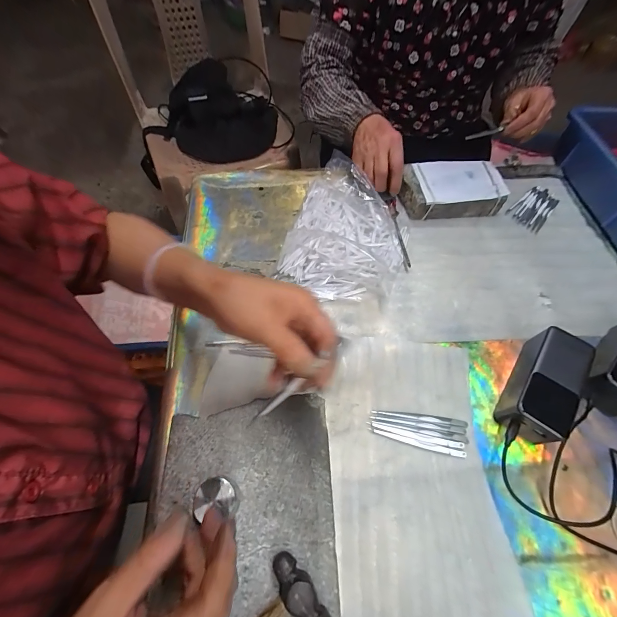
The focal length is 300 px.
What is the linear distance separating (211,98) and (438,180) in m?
0.64

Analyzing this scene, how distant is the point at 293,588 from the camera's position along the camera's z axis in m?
0.22

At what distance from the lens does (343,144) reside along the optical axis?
548 mm

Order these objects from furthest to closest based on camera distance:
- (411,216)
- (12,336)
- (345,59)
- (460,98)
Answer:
(460,98)
(345,59)
(411,216)
(12,336)

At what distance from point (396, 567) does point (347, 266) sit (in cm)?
33.1

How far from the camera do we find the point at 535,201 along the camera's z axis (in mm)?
536

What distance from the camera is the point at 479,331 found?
0.42 metres

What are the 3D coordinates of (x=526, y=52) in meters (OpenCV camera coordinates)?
(0.449, -0.529, 0.624)

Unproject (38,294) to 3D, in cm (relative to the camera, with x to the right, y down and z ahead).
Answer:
(-22.6, -1.2, 25.3)

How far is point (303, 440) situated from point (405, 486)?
5.04 inches

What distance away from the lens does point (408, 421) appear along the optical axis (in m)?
0.35

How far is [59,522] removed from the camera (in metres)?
0.22

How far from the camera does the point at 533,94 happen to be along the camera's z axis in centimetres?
49.0

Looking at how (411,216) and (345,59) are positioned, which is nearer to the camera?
(411,216)

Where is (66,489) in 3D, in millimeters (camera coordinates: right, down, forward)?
(-190, 141, 237)

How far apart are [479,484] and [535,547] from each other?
2.86 inches

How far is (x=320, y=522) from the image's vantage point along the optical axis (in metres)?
0.26

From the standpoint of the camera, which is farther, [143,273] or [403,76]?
[403,76]

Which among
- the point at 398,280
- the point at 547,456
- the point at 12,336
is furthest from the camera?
the point at 398,280

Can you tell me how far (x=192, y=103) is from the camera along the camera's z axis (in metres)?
0.75

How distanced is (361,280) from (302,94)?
1.431 feet

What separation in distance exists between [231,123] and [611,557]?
1048mm

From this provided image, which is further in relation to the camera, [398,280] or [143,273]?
[398,280]
